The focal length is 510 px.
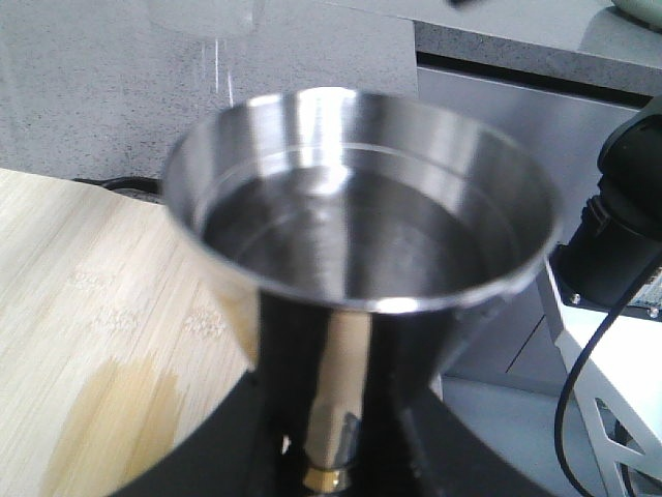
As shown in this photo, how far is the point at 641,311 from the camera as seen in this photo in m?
0.495

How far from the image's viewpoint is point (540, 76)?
0.713m

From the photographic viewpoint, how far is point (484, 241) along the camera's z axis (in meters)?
0.101

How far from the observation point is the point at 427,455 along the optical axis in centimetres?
6.8

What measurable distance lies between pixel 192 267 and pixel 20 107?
0.223 m

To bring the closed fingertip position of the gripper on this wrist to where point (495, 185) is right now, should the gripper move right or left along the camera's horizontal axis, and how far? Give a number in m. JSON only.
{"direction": "right", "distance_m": 0.032}

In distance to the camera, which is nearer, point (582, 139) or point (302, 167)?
point (302, 167)

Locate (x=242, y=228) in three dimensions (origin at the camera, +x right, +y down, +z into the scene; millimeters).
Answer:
(-18, 0, 103)

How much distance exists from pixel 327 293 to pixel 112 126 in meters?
0.324

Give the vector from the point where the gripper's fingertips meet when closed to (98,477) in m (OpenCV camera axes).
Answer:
(-0.083, 0.056, 0.068)

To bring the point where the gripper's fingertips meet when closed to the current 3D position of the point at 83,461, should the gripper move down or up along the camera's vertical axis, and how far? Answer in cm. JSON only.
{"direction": "down", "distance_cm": 5.2}

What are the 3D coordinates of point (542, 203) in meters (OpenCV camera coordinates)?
(0.035, -0.004, 0.086)

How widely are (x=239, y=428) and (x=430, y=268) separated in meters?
0.055

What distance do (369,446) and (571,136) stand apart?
0.785 meters

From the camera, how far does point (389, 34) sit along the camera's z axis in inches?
24.74

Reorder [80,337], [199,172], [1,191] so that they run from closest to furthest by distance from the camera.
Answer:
[199,172] → [80,337] → [1,191]

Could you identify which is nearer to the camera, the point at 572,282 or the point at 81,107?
the point at 81,107

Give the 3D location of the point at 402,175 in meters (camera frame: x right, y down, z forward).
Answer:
(0.015, -0.011, 0.110)

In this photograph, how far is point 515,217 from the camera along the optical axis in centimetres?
9.3

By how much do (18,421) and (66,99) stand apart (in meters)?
0.280

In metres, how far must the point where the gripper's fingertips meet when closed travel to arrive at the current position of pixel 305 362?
0.054

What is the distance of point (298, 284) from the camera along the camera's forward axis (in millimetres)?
114

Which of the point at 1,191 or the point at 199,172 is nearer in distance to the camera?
the point at 199,172

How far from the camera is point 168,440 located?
0.197 metres

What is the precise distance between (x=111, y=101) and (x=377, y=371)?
15.94 inches

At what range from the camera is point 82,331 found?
0.228m

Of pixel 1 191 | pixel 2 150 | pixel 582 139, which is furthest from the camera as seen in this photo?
pixel 582 139
